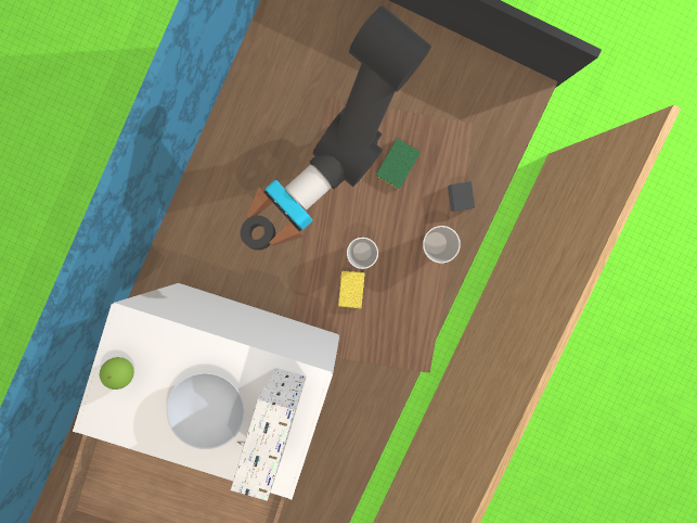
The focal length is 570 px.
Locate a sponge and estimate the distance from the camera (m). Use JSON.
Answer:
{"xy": [398, 164], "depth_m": 1.467}

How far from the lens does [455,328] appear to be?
2293mm

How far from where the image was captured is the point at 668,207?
2.249 m

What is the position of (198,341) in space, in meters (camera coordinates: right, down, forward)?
(-0.293, 0.156, 1.127)

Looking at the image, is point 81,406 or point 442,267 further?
point 442,267

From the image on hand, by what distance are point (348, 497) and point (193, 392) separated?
2.121ft

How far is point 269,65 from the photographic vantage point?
58.48 inches

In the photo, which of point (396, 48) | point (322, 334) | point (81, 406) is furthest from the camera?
point (322, 334)

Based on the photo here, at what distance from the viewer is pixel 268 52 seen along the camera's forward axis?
4.867ft

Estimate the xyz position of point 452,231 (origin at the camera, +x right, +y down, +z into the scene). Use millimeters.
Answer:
(257, -74, 1394)

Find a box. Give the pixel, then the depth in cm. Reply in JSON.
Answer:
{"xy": [268, 434], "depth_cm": 92.2}

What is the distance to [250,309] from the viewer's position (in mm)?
1476

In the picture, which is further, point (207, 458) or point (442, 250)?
point (442, 250)

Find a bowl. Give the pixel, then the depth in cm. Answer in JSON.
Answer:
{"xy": [205, 410], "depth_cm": 113.1}

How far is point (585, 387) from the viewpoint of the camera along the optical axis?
2298mm

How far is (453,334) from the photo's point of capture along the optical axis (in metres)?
2.295

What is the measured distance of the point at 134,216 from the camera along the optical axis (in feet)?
4.340

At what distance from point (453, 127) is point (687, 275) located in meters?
1.406

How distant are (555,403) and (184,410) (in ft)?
5.519

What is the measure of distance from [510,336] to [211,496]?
3.194 ft
